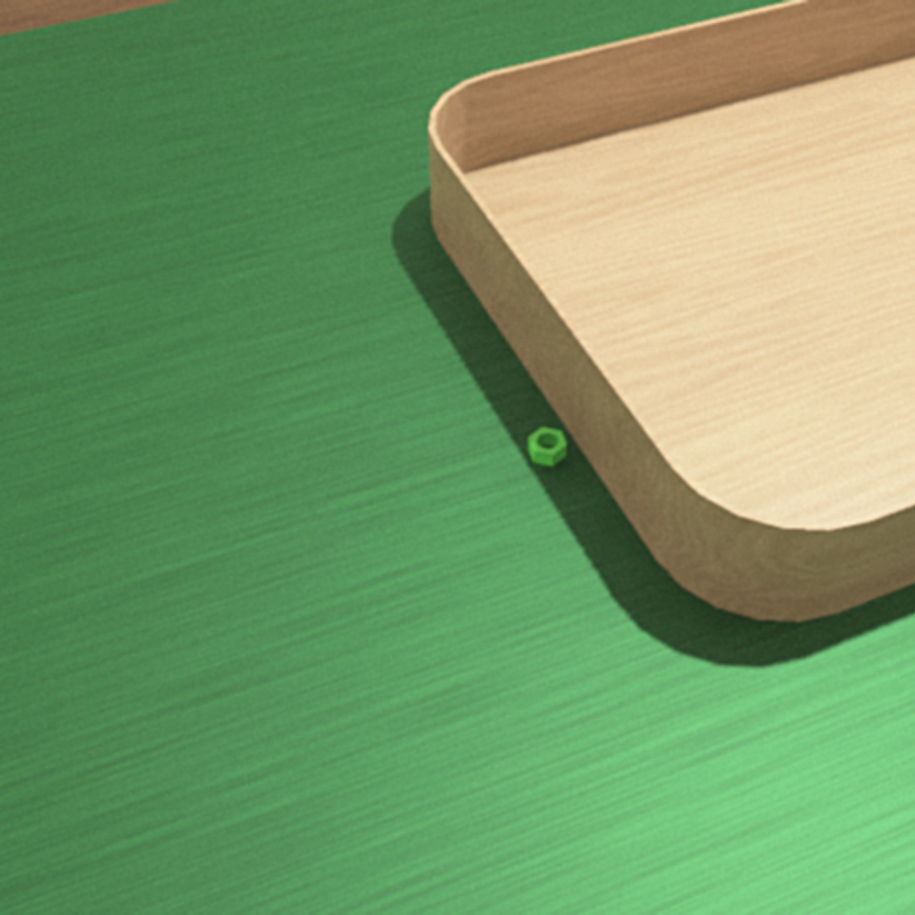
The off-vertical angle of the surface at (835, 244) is 90°.
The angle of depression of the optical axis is 47°.
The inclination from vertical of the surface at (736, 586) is 0°.
